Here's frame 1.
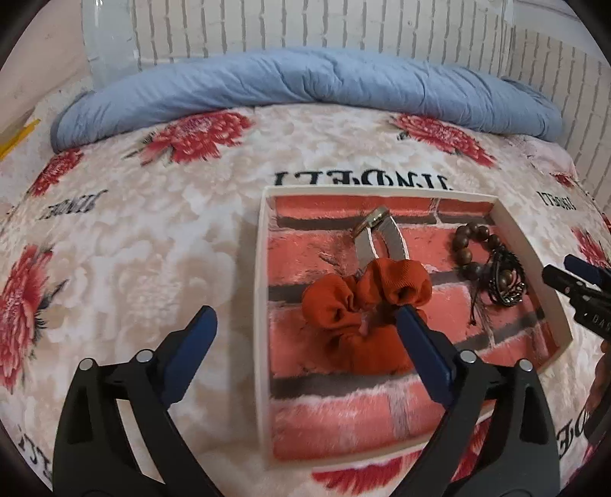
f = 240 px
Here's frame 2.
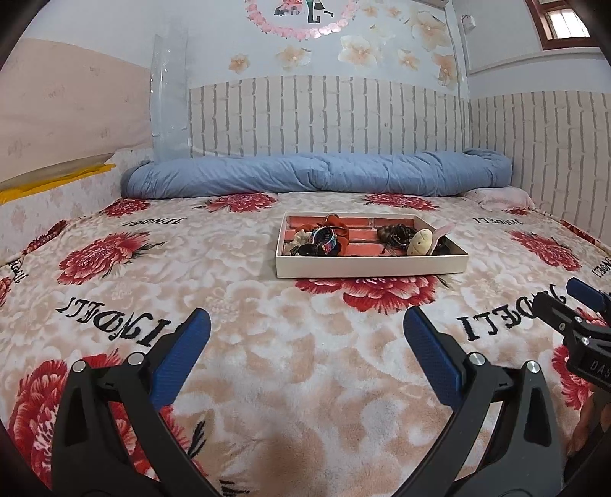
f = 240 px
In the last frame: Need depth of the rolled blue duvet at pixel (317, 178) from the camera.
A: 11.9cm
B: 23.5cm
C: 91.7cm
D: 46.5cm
C
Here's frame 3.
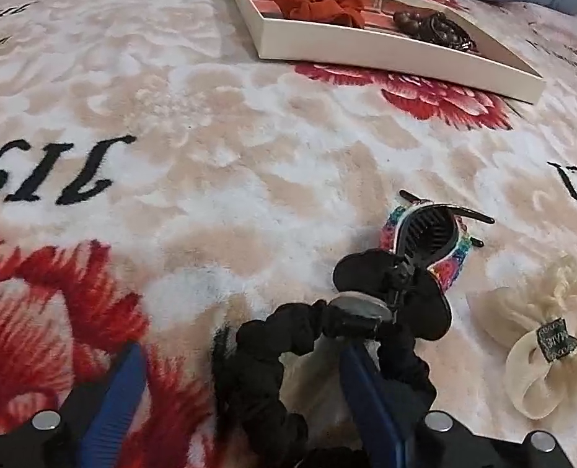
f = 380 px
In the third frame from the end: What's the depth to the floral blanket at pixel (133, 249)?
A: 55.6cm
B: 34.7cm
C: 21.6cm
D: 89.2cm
C
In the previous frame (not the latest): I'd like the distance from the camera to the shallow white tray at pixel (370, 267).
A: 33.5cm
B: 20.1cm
A
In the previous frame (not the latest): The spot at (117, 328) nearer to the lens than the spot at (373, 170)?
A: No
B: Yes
B
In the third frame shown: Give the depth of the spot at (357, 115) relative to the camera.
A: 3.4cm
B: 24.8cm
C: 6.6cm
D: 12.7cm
B
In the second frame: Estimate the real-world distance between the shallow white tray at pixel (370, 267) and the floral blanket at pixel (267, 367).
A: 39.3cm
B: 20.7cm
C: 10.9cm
B
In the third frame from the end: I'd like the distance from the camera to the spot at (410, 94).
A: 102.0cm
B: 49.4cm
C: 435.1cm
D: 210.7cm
B
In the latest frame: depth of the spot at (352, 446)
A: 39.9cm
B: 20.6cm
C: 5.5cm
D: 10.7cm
D
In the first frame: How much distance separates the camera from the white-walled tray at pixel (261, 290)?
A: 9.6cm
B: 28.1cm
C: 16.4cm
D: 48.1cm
C
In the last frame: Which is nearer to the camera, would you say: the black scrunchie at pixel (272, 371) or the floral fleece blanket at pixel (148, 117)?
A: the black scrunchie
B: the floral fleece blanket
A
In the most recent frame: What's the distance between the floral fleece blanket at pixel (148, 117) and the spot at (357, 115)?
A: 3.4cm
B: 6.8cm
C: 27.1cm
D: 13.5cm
D
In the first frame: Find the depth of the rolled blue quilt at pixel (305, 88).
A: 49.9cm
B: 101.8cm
A
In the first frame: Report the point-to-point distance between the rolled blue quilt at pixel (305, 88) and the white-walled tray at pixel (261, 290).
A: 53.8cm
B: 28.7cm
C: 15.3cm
A
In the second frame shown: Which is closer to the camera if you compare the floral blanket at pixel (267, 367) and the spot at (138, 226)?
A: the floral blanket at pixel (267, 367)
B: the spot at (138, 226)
A
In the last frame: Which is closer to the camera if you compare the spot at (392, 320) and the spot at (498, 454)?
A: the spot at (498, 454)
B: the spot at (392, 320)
A
